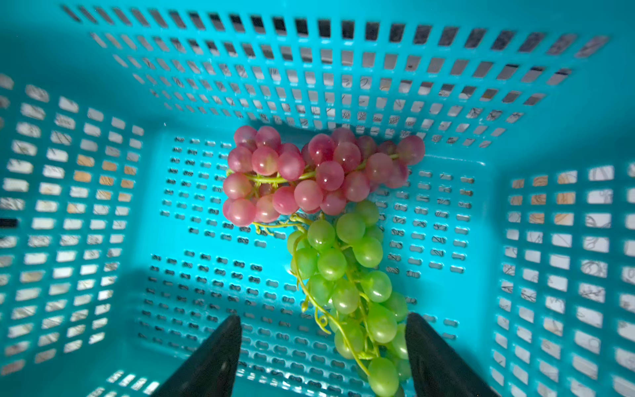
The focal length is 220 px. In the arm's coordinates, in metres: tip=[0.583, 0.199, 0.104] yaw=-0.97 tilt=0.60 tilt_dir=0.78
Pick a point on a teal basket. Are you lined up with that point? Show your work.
Teal basket: pixel (133, 83)
Going straight down, the gripper lands at: (330, 295)
Offset right in the image ≈ -0.138 m
Offset up in the image ≈ 0.132 m
Image right, in the arm's axes = (cos(yaw), sin(yaw)) = (cos(-0.97), sin(-0.97)) = (0.565, -0.825)
Image up, in the arm's axes = (-sin(yaw), cos(yaw)) = (0.825, 0.565)
Move = offset right × image right + offset up × image up = -0.138 × (0.565, -0.825) + 0.132 × (0.825, 0.565) = (0.031, 0.188) m
Target = tip + move = (0.583, 0.199) + (0.031, 0.188) = (0.614, 0.387) m
Length of the move = √(0.031² + 0.188²) = 0.191 m
Lined up (within 0.02 m)? 0.191 ≥ 0.02, so no
